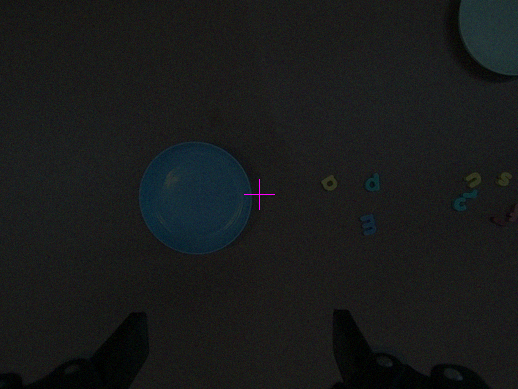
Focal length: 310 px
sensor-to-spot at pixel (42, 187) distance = 57.3 cm
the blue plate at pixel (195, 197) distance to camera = 56.5 cm
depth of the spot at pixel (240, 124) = 55.6 cm
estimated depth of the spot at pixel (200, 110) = 55.4 cm
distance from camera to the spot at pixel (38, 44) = 54.6 cm
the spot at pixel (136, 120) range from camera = 55.8 cm
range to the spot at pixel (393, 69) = 54.2 cm
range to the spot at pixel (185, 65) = 54.6 cm
